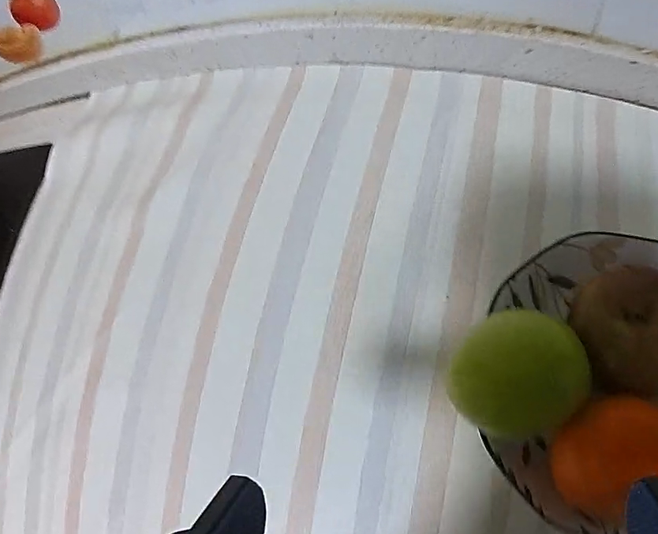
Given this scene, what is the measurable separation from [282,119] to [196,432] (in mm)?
215

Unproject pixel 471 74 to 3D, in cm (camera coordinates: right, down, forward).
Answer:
(9.4, -14.2, 31.9)

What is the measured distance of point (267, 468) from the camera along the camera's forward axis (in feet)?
0.80

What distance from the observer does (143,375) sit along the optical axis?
0.28m

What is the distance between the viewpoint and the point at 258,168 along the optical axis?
1.061 feet

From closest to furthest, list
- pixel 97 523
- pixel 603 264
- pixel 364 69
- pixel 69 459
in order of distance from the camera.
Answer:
pixel 603 264 → pixel 97 523 → pixel 69 459 → pixel 364 69

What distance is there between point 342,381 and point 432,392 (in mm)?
48

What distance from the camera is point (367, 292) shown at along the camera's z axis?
271 mm

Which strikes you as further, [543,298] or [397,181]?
[397,181]

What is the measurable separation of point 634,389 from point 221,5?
0.36 meters

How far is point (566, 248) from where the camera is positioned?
0.751ft

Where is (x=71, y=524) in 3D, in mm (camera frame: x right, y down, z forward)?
(-184, 157, 258)

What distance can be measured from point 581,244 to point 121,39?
398 mm

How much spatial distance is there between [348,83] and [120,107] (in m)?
0.21

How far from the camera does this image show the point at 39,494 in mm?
272

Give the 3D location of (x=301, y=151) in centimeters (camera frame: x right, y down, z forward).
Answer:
(-2.0, -7.7, 32.1)

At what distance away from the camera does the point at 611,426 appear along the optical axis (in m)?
0.16

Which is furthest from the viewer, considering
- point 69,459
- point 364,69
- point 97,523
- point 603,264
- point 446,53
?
point 364,69

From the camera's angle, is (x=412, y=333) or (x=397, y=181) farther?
(x=397, y=181)

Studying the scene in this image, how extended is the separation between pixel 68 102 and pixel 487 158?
0.40 meters

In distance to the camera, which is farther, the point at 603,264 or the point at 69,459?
the point at 69,459

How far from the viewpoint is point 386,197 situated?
0.960ft

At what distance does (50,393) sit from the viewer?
0.30 meters
